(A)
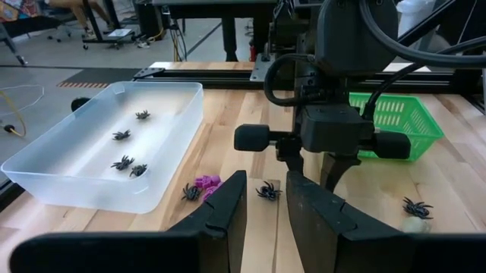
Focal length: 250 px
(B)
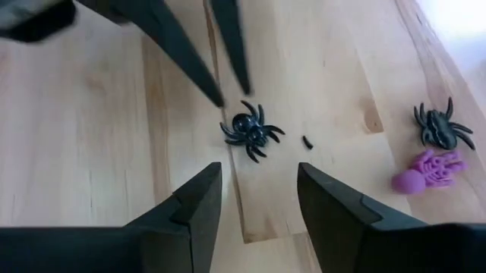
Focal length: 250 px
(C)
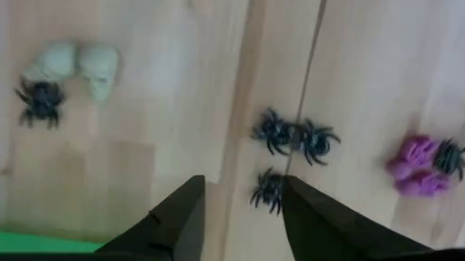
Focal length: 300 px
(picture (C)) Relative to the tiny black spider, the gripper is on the left.
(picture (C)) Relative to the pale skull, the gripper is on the right.
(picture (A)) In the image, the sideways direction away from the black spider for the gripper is left.
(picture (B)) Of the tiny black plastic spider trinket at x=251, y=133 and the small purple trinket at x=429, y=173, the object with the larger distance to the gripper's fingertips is the small purple trinket.
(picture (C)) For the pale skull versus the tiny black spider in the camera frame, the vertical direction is up.
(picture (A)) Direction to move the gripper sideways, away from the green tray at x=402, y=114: left.
